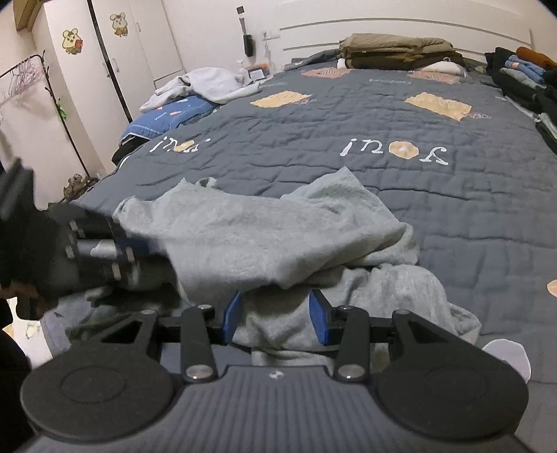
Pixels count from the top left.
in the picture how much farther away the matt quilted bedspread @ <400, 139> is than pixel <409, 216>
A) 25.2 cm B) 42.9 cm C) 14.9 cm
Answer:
C) 14.9 cm
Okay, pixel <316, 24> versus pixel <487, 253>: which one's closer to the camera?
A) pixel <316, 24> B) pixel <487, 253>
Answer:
B) pixel <487, 253>
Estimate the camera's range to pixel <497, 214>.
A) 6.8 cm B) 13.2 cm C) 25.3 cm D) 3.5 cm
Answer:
C) 25.3 cm
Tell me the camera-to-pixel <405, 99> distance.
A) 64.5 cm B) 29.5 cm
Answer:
A) 64.5 cm
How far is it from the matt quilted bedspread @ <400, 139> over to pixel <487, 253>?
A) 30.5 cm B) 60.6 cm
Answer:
A) 30.5 cm
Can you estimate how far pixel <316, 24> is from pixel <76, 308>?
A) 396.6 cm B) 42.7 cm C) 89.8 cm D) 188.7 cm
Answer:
D) 188.7 cm
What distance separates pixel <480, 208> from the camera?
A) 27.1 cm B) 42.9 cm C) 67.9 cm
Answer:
A) 27.1 cm
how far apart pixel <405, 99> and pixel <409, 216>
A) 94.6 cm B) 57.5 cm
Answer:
B) 57.5 cm
